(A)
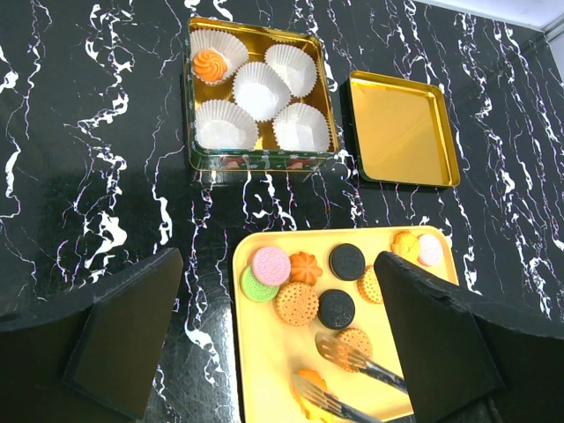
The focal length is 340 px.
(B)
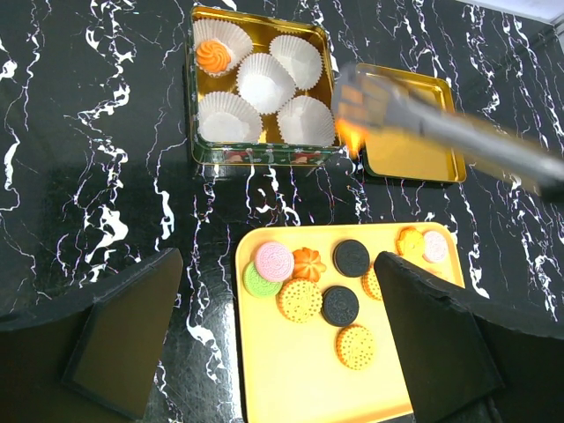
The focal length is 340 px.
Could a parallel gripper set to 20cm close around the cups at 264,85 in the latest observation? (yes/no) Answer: Yes.
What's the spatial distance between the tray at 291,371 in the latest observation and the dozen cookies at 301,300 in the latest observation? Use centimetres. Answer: 7.4cm.
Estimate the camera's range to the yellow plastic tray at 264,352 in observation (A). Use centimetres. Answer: 36.6cm.
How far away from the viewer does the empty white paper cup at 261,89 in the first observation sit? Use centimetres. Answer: 42.8cm.
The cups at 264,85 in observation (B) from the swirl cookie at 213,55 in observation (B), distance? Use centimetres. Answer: 7.1cm.
